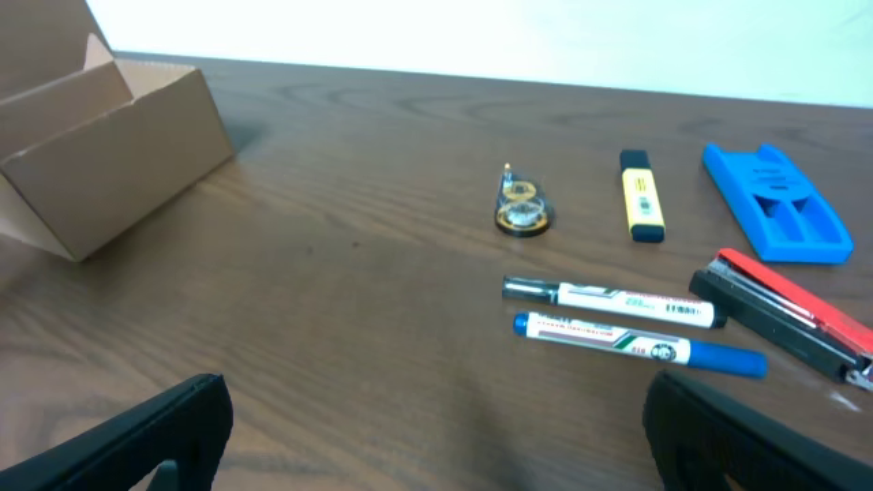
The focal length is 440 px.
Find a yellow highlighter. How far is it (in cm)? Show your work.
Pixel: (641, 192)
Edges: (624, 198), (657, 194)
Size in the image = sqrt((657 - 624)**2 + (198 - 194)**2) = 33 px
Real size ~ 2.7 cm
Distance = focal length * real size / size in the image = 440 * 2.7 / 33 = 36.0 cm
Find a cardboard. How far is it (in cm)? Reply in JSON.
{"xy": [113, 137], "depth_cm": 37.7}
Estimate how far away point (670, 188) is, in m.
0.392
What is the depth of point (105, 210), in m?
0.388
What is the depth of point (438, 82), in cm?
61.7
